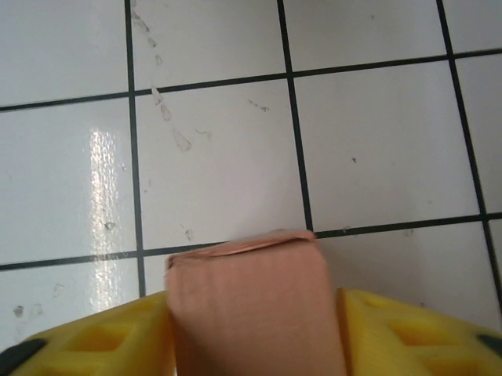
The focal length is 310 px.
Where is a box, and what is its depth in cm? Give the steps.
Location: (252, 301)
Edge pixels: (173, 319), (333, 300)
Size in pixels = sqrt((333 - 173)^2 + (319 - 300)^2) = 161 px
True size: about 4.0 cm
Distance from the camera = focal length * true size / size in pixels = 310 * 4.0 / 161 = 7.7 cm
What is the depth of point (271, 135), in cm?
18.8
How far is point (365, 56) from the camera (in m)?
0.192
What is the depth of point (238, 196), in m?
0.184
